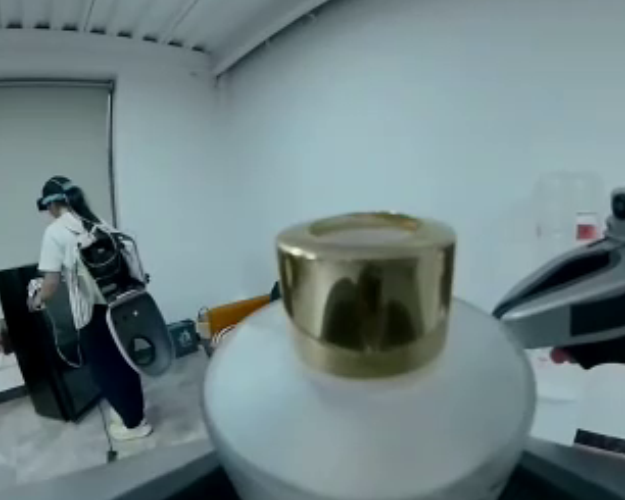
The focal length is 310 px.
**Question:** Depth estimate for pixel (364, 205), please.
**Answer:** around 6.7 ft

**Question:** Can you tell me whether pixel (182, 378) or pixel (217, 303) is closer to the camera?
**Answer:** pixel (182, 378)

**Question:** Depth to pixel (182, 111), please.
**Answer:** around 10.1 ft

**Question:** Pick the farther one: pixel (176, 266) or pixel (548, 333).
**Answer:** pixel (176, 266)

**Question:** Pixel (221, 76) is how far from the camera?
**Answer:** around 10.7 ft

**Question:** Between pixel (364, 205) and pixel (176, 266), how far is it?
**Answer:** around 6.8 ft

